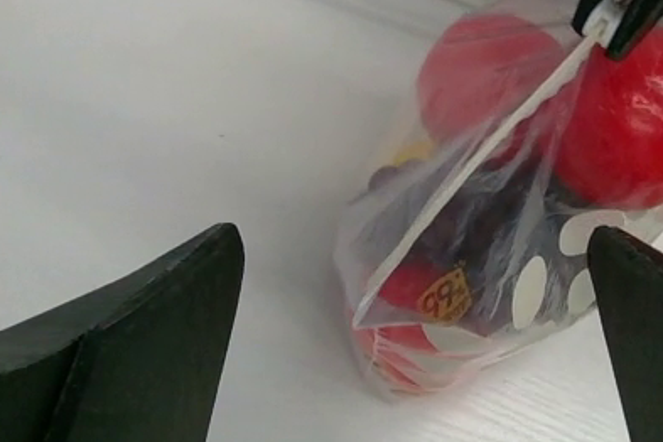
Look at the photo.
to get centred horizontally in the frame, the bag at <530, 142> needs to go left.
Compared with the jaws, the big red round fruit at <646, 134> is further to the right in the image.
